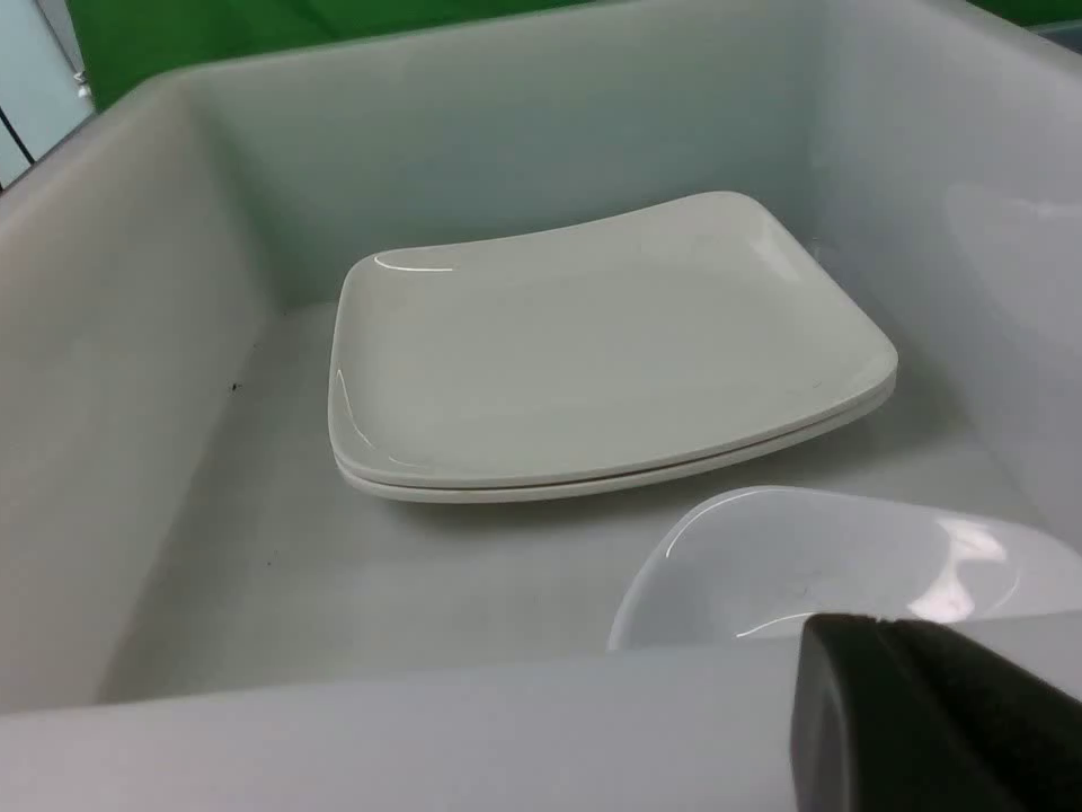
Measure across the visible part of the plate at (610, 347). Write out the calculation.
Actual size ≈ 23.0 cm
Opposite edges: (329, 395), (849, 301)
Size in the image = √((849 − 329)² + (395 − 301)²) = 528 px
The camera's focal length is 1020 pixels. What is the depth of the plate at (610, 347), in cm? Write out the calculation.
Distance from the camera = focal length × actual size / size in the image = 1020 × 23.0 / 528 = 44.4 cm
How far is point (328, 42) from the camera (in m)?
0.587
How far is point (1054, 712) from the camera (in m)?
0.094
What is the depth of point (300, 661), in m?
0.356
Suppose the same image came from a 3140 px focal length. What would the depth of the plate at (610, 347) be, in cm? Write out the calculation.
Distance from the camera = focal length × actual size / size in the image = 3140 × 23.0 / 528 = 136.8 cm
